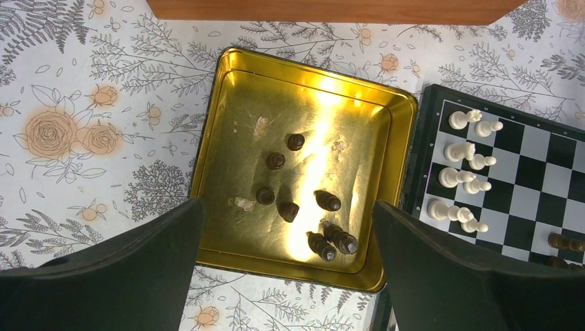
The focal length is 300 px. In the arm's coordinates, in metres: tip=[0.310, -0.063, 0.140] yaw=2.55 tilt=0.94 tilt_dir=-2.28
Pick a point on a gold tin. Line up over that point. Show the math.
Gold tin: at (279, 98)
Spot straight below the gripper: (272, 197)
Gap right in the image ≈ 0.007 m
Gap up in the image ≈ 0.092 m
Image right, in the arm's axes = (cos(yaw), sin(yaw)) = (cos(2.55), sin(2.55)) = (-0.830, 0.558)
Image up, in the arm's axes = (-sin(yaw), cos(yaw)) = (-0.558, -0.830)
Move = gap right × image right + gap up × image up = 0.007 × (-0.830, 0.558) + 0.092 × (-0.558, -0.830) = (-0.057, -0.072) m
Target = tip + move = (0.310, -0.063) + (-0.057, -0.072) = (0.253, -0.135) m
Length of the move = √((-0.057)² + (-0.072)²) = 0.092 m
Lined up to begin with (within 0.02 m)? 0.092 ≥ 0.02, so no
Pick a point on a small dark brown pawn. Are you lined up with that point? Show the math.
Small dark brown pawn: at (319, 246)
Spot straight below the gripper: (272, 197)
Gap right in the image ≈ 0.041 m
Gap up in the image ≈ -0.043 m
Image right, in the arm's axes = (cos(yaw), sin(yaw)) = (cos(2.55), sin(2.55)) = (-0.830, 0.558)
Image up, in the arm's axes = (-sin(yaw), cos(yaw)) = (-0.558, -0.830)
Move = gap right × image right + gap up × image up = 0.041 × (-0.830, 0.558) + (-0.043) × (-0.558, -0.830) = (-0.010, 0.059) m
Target = tip + move = (0.310, -0.063) + (-0.010, 0.059) = (0.300, -0.004) m
Length of the move = √((-0.010)² + 0.059²) = 0.060 m
Lined up (within 0.02 m)? 0.060 ≥ 0.02, so no
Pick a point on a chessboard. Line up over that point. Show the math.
Chessboard: at (530, 206)
Spot straight below the gripper: (272, 197)
Gap right in the image ≈ 0.267 m
Gap up in the image ≈ -0.011 m
Image right, in the arm's axes = (cos(yaw), sin(yaw)) = (cos(2.55), sin(2.55)) = (-0.830, 0.558)
Image up, in the arm's axes = (-sin(yaw), cos(yaw)) = (-0.558, -0.830)
Move = gap right × image right + gap up × image up = 0.267 × (-0.830, 0.558) + (-0.011) × (-0.558, -0.830) = (-0.215, 0.158) m
Target = tip + move = (0.310, -0.063) + (-0.215, 0.158) = (0.095, 0.095) m
Length of the move = √((-0.215)² + 0.158²) = 0.267 m
Lined up to begin with (within 0.02 m)? 0.267 ≥ 0.02, so no
